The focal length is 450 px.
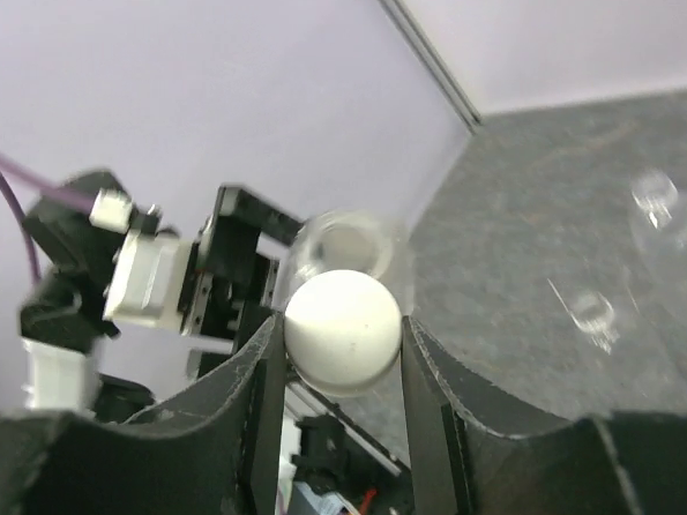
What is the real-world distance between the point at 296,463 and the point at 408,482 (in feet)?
0.557

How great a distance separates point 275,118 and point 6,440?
85.1 cm

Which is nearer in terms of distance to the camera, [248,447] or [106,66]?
[248,447]

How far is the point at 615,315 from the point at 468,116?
650 mm

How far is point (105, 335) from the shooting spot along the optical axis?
36.6 cm

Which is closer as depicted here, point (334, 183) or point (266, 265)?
point (266, 265)

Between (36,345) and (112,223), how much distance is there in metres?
0.204

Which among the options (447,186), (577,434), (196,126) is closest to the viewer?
(577,434)

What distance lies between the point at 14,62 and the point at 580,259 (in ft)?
2.738

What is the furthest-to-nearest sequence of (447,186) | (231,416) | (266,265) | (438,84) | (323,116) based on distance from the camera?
1. (438,84)
2. (447,186)
3. (323,116)
4. (266,265)
5. (231,416)

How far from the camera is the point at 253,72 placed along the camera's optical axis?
800mm

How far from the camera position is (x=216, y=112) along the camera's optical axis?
77.8 cm

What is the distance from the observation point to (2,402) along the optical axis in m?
0.683

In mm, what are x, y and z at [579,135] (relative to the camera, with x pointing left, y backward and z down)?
(-410, -776, -212)

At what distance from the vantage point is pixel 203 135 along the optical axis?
773mm

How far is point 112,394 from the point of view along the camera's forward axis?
52.1 centimetres

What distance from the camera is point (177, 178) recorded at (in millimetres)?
762

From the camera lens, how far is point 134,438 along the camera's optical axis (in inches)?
1.67

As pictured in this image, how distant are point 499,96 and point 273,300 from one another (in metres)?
0.819

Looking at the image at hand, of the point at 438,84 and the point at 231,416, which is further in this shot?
the point at 438,84

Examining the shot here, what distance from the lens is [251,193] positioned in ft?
0.991

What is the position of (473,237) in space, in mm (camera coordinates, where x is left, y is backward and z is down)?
(-235, -807, -36)

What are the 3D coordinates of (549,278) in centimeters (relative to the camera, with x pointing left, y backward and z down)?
(-29.9, -64.8, 3.1)
